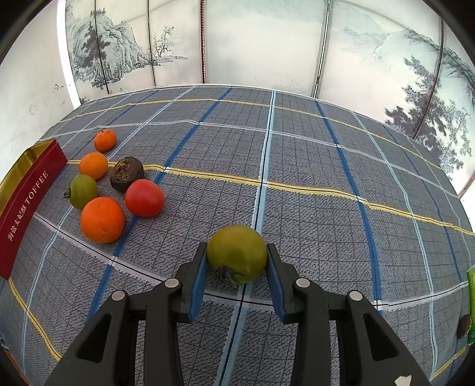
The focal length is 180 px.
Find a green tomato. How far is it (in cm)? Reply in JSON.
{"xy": [237, 252], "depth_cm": 9.8}
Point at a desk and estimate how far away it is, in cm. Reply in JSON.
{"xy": [312, 184], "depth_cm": 17.4}
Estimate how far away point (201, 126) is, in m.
0.247
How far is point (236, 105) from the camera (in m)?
0.303
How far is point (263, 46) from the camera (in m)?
0.520
